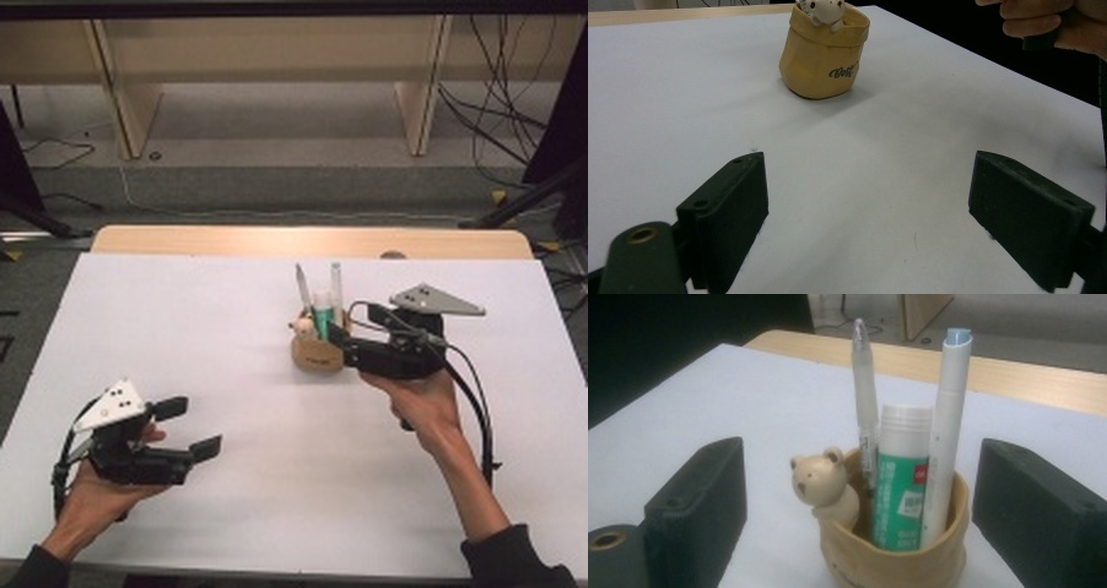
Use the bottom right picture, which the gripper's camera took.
Pixel <1014, 369> closer than the white pen at pixel <948, 428>?
A) No
B) Yes
Answer:
A)
Need depth of pixel <955, 331> from the camera.
A) 8.1 centimeters
B) 1.9 centimeters
C) 16.9 centimeters
D) 3.9 centimeters
Answer:
C)
What's the as-the-crow-flies distance from pixel <728, 313> to the green glue stick at pixel <902, 495>?
A) 68.4 centimeters
B) 99.8 centimeters
Answer:
B)
